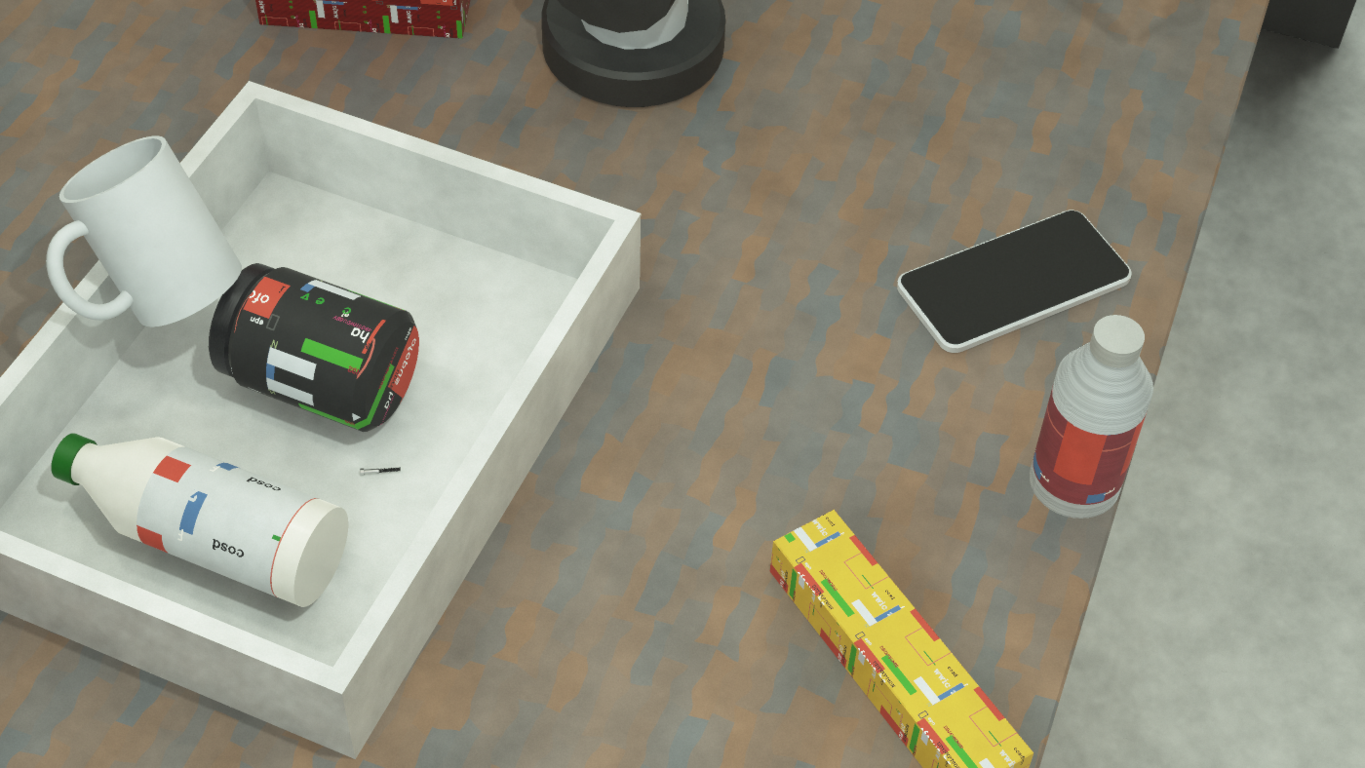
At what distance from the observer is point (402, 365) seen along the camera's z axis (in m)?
1.312

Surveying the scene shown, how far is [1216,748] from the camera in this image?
6.450 ft

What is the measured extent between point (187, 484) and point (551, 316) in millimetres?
289

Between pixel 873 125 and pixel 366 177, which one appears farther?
pixel 873 125

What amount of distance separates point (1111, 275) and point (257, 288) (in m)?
0.583

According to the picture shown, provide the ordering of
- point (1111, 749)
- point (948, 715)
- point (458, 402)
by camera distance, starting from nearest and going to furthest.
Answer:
1. point (948, 715)
2. point (458, 402)
3. point (1111, 749)

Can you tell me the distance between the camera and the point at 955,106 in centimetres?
153.3

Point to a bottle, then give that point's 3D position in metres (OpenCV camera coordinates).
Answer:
(1093,421), at (0.247, 0.023, 1.223)

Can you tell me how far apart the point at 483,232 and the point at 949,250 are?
328 mm

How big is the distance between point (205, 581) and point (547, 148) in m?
0.428

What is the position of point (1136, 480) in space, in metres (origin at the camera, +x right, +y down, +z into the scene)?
(0.482, 0.103, 2.163)

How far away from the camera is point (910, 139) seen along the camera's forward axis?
151.0cm

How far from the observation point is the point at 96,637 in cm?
120.6

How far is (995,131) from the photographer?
1.518m

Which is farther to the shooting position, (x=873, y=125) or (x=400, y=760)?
(x=873, y=125)

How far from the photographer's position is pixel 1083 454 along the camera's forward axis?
1249 millimetres

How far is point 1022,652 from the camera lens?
4.058ft

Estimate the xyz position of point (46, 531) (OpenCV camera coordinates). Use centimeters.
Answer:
(-39.6, 9.2, 126.9)

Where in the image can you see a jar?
(314,345)
